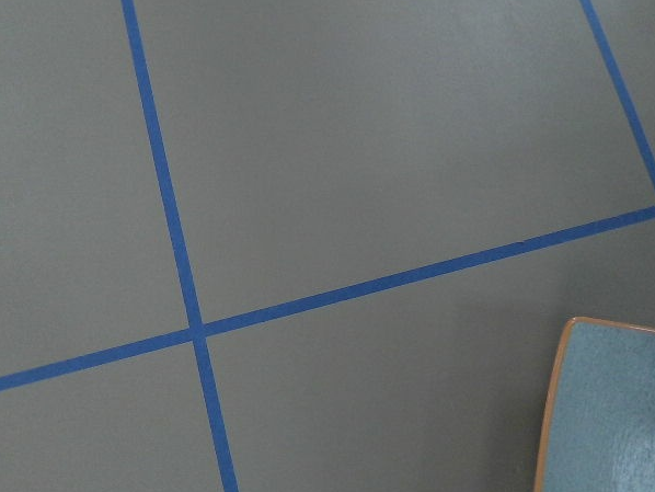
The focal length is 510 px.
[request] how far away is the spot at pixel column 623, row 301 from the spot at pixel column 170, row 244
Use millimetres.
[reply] Straight line: 369 millimetres.
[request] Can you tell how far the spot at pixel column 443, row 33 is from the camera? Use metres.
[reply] Roughly 0.450 metres from the viewpoint.
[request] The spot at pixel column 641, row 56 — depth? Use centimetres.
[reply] 45.6 centimetres.
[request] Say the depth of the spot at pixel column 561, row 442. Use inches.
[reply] About 13.1 inches from the camera.
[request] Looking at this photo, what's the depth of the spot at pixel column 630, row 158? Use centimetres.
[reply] Its depth is about 43.7 centimetres.
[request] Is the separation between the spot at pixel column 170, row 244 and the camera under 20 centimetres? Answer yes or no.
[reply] no
